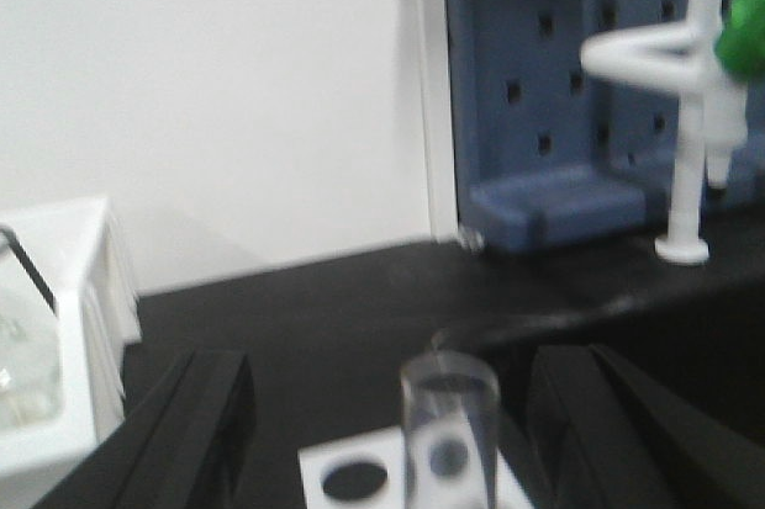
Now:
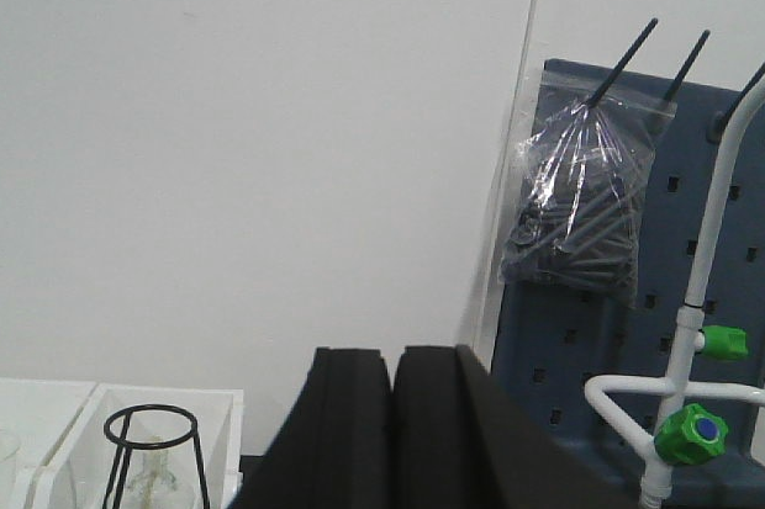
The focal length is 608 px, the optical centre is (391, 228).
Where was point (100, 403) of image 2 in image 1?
out of view
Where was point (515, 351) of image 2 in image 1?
[476, 64]
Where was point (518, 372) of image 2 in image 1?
[487, 93]
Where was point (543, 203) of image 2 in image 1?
out of view
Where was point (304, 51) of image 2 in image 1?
out of view
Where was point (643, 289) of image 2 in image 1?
out of view
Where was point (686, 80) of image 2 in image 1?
out of view
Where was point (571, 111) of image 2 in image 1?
out of view
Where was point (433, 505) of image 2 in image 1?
on the gripper
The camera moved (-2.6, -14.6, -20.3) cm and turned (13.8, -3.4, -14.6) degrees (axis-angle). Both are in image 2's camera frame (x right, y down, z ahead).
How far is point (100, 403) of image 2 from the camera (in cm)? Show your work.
Same point in image 1: out of view, so can't triangulate
Depth by eye ~ 62.8 cm
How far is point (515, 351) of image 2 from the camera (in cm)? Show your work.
Same point in image 1: (476, 64)
Lens distortion: small
Corrected for the turn = (476, 64) rotated by (-13.8, 3.4, 14.6) degrees = (529, 242)
Disparity in y = 242 - 351 = -109 px
Pixels from centre = 242 - 228 = 14 px
Depth = (focal length * move down - pixels from centre * move ahead) / disparity = (608 * (-14.6) - 14 * (-20.3)) / (-109) = (-8876.8 - (-284.2)) / (-109) = -8592.6 / (-109) = 78.8 cm
